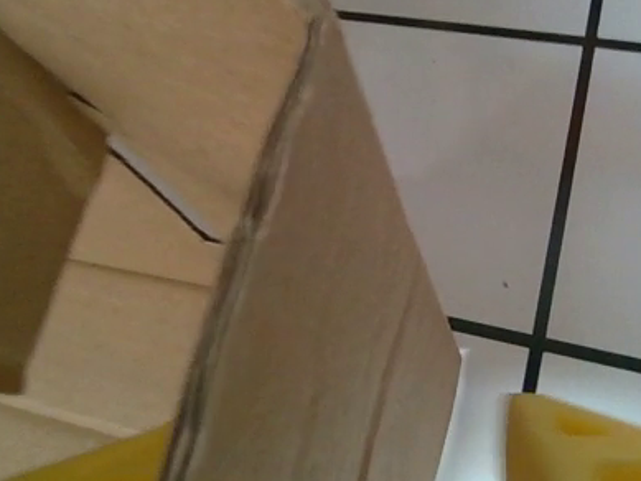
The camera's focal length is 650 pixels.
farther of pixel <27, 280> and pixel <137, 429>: pixel <137, 429>
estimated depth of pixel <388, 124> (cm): 21.5
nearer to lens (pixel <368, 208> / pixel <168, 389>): pixel <368, 208>
